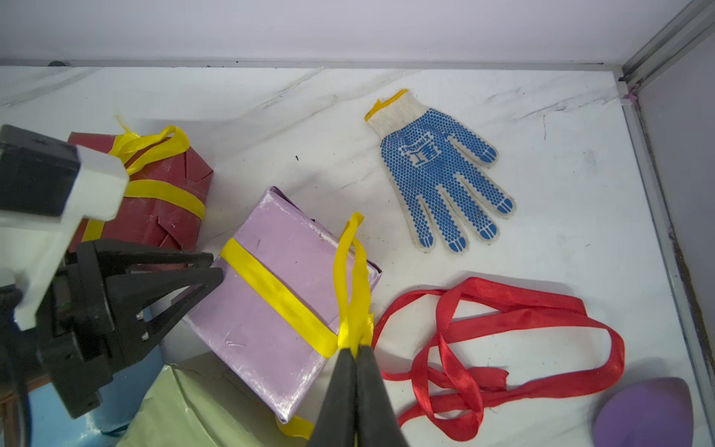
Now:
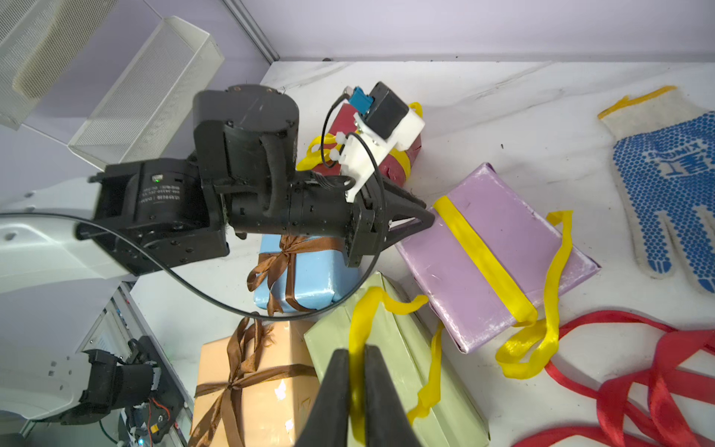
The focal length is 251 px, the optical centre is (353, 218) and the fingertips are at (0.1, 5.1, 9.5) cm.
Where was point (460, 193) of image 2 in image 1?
[248, 231]
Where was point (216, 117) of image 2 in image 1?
out of view
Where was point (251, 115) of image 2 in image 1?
out of view
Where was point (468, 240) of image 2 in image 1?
[265, 284]
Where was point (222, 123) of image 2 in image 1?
out of view
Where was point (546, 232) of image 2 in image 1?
[334, 251]
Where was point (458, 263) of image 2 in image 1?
[260, 317]
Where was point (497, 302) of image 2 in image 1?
[305, 346]
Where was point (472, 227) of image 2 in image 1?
[267, 268]
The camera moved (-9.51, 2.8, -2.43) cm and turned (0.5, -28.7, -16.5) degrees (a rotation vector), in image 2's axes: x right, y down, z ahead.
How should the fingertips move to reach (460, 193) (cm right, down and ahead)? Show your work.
In image 1: (248, 231)
Lens distortion: small
With the camera's turn undone = (248, 231) rotated by (-0.5, 28.7, 16.5) degrees = (378, 222)
Disparity in x = 378 - 460 = -82 px
Pixels from centre = 378 - 353 = 25 px
Depth = (focal length × move right - pixels from centre × move ahead) / disparity = (251 × (-9.51) - 25 × (-2.43)) / (-82) = (-2387.01 - (-60.75)) / (-82) = -2326.26 / (-82) = 28.4 cm
Right of the camera ≈ 12.2 cm
Down from the camera ≈ -2.6 cm
From the fingertips = (right, down, depth) - fingertips = (12.2, -2.6, 28.4) - (0.1, 5.1, 9.5) = (12.1, -7.7, 18.9) cm
Between the fingers? no
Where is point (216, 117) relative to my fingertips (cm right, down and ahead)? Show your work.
In image 1: out of view, so can't triangulate
Estimated depth ≈ 15.3 cm
Right of the camera ≈ -8.4 cm
Down from the camera ≈ -5.7 cm
From the fingertips = (right, down, depth) - fingertips = (-8.4, -5.7, 15.3) - (0.1, 5.1, 9.5) = (-8.5, -10.8, 5.8) cm
Between the fingers? no
